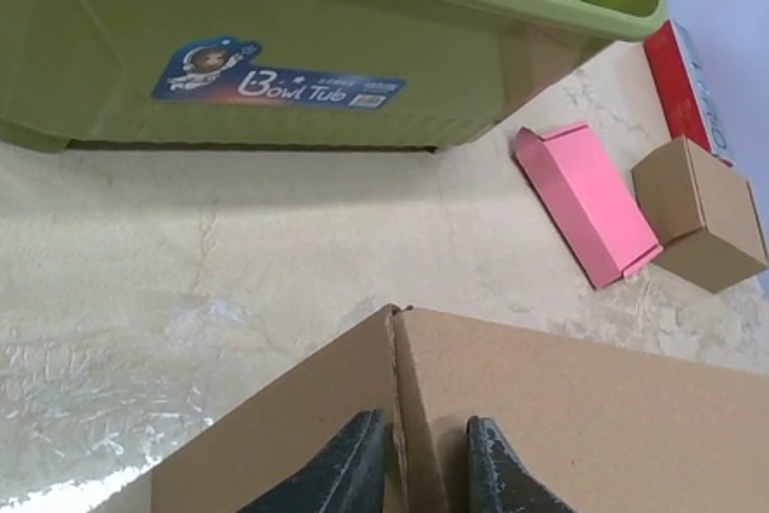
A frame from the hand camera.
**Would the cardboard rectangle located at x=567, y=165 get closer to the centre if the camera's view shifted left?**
no

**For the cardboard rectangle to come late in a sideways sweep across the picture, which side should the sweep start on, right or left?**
left

